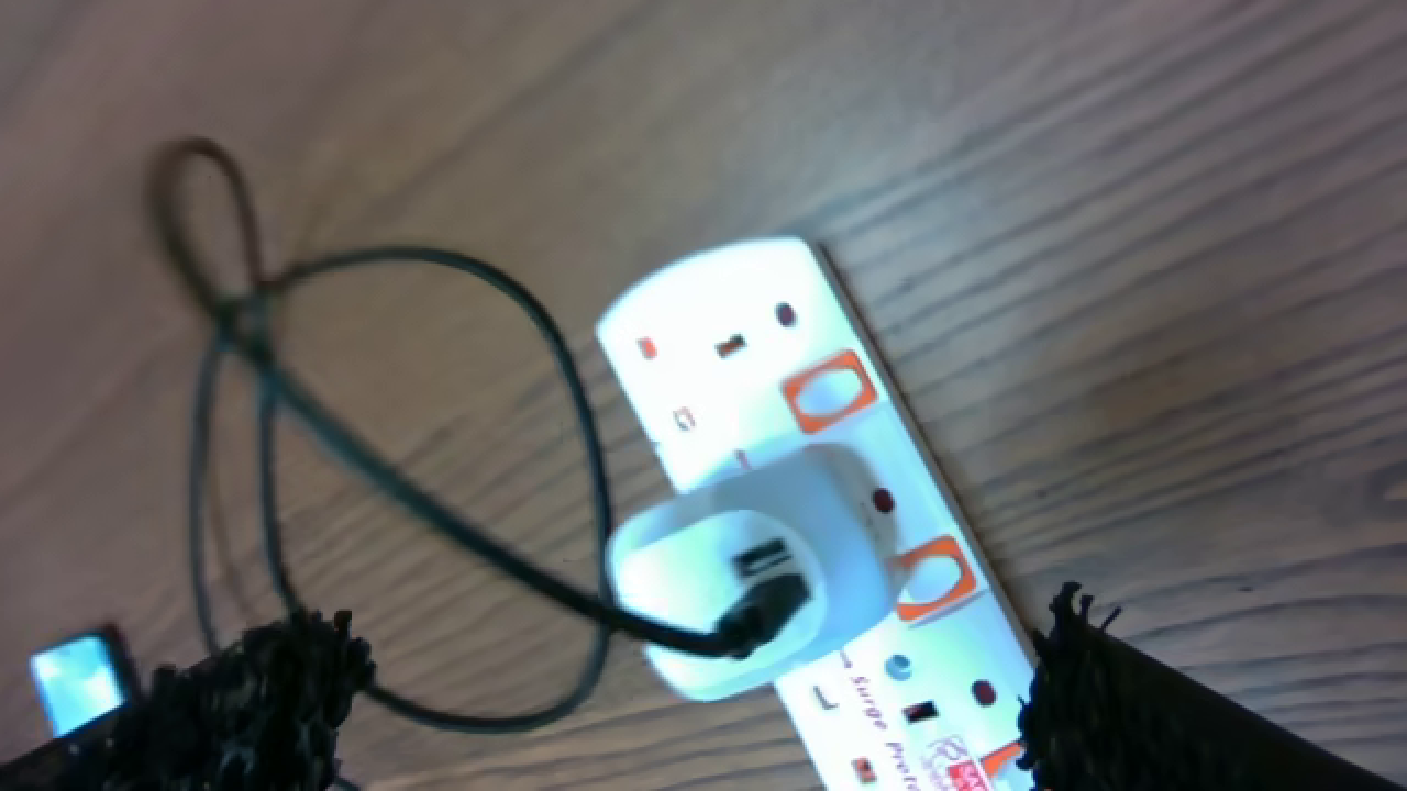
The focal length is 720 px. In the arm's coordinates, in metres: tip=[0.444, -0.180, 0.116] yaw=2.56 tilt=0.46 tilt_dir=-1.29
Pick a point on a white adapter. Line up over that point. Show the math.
White adapter: pixel (779, 524)
Spot straight below the gripper: (809, 511)
Gap right in the image ~ -0.006 m
Gap up in the image ~ -0.003 m
Image right, in the arm's axes = (cos(yaw), sin(yaw)) = (cos(2.56), sin(2.56)) = (-0.836, 0.549)
Image up, in the arm's axes = (-sin(yaw), cos(yaw)) = (-0.549, -0.836)
Move = gap right * image right + gap up * image up = -0.006 * (-0.836, 0.549) + (-0.003) * (-0.549, -0.836) = (0.007, -0.001) m
Target = tip + move = (0.444, -0.180) + (0.007, -0.001) = (0.451, -0.181) m
Length of the move = sqrt(0.007**2 + (-0.001)**2) = 0.007 m
Lined up to begin with (within 0.02 m)? 0.007 < 0.02, so yes
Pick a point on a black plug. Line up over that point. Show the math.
Black plug: pixel (755, 618)
Spot straight below the gripper: (809, 511)
Gap right in the image ~ -0.006 m
Gap up in the image ~ -0.017 m
Image right, in the arm's axes = (cos(yaw), sin(yaw)) = (cos(2.56), sin(2.56)) = (-0.836, 0.549)
Image up, in the arm's axes = (-sin(yaw), cos(yaw)) = (-0.549, -0.836)
Move = gap right * image right + gap up * image up = -0.006 * (-0.836, 0.549) + (-0.017) * (-0.549, -0.836) = (0.014, 0.011) m
Target = tip + move = (0.444, -0.180) + (0.014, 0.011) = (0.458, -0.169) m
Length of the move = sqrt(0.014**2 + 0.011**2) = 0.018 m
Lined up to begin with (within 0.02 m)? 0.018 < 0.02, so yes
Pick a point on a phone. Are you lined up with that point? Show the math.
Phone: pixel (84, 677)
Spot straight below the gripper: (809, 511)
Gap right in the image ~ -0.390 m
Gap up in the image ~ -0.151 m
Image right, in the arm's axes = (cos(yaw), sin(yaw)) = (cos(2.56), sin(2.56)) = (-0.836, 0.549)
Image up, in the arm's axes = (-sin(yaw), cos(yaw)) = (-0.549, -0.836)
Move = gap right * image right + gap up * image up = -0.390 * (-0.836, 0.549) + (-0.151) * (-0.549, -0.836) = (0.409, -0.088) m
Target = tip + move = (0.444, -0.180) + (0.409, -0.088) = (0.853, -0.268) m
Length of the move = sqrt(0.409**2 + (-0.088)**2) = 0.418 m
Lined up (within 0.02 m)? 0.418 >= 0.02, so no
